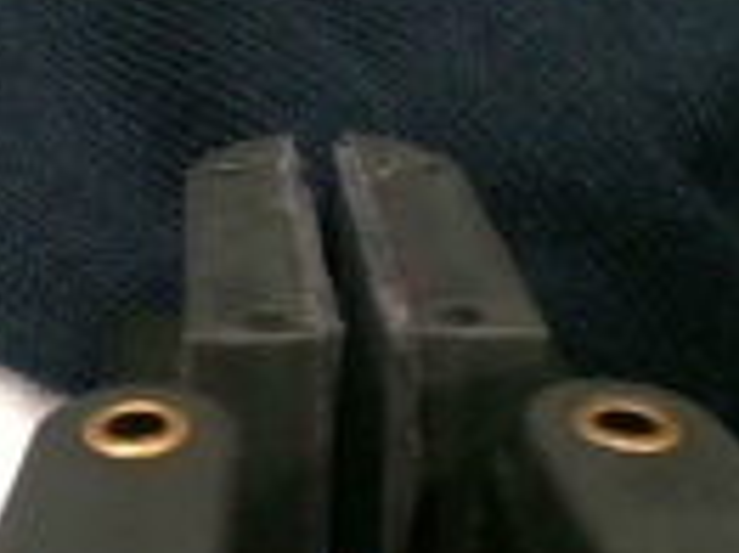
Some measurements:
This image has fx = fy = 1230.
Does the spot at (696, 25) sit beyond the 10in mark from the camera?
no
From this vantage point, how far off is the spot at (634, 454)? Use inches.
around 3.0in
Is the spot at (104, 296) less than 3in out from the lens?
no
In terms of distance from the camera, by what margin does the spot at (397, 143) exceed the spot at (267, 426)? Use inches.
around 1.4in
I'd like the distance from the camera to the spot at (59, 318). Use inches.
around 5.0in
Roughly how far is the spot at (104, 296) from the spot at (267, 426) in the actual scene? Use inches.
around 1.8in
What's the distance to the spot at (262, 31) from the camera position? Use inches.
around 5.4in
